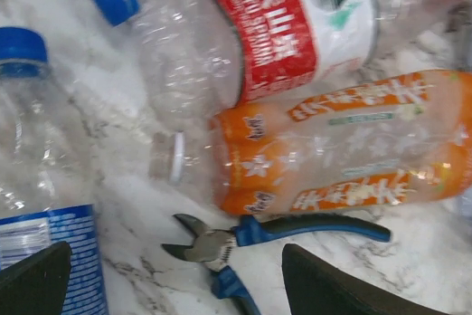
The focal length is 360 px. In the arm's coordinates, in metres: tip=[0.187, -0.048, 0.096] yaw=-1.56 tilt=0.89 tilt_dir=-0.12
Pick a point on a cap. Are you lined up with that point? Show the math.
Cap: pixel (9, 42)
Where the gripper would land, going straight down: (162, 237)
Error right in the picture ≈ -0.081 m
Error up in the picture ≈ 0.104 m
Picture right, in the arm's axes = (cos(yaw), sin(yaw)) = (cos(-1.56), sin(-1.56)) = (0.011, -1.000)
Picture up, in the arm's axes = (-sin(yaw), cos(yaw)) = (1.000, 0.011)
Move = error right · picture right + error up · picture up = -0.081 · (0.011, -1.000) + 0.104 · (1.000, 0.011) = (0.103, 0.082) m
Goal = tip + move = (0.187, -0.048) + (0.103, 0.082) = (0.290, 0.034) m
Length of the move = √(0.103² + 0.082²) = 0.132 m
Lined up (within 0.02 m)? 0.132 ≥ 0.02, so no
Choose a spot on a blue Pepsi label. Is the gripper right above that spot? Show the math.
Blue Pepsi label: pixel (13, 238)
Where the gripper would land, going straight down: (162, 237)
Error right in the picture ≈ -0.075 m
Error up in the picture ≈ 0.005 m
Picture right, in the arm's axes = (cos(yaw), sin(yaw)) = (cos(-1.56), sin(-1.56)) = (0.011, -1.000)
Picture up, in the arm's axes = (-sin(yaw), cos(yaw)) = (1.000, 0.011)
Move = error right · picture right + error up · picture up = -0.075 · (0.011, -1.000) + 0.005 · (1.000, 0.011) = (0.004, 0.075) m
Goal = tip + move = (0.187, -0.048) + (0.004, 0.075) = (0.191, 0.027) m
Length of the move = √(0.004² + 0.075²) = 0.075 m
Lined up (within 0.02 m)? 0.075 ≥ 0.02, so no
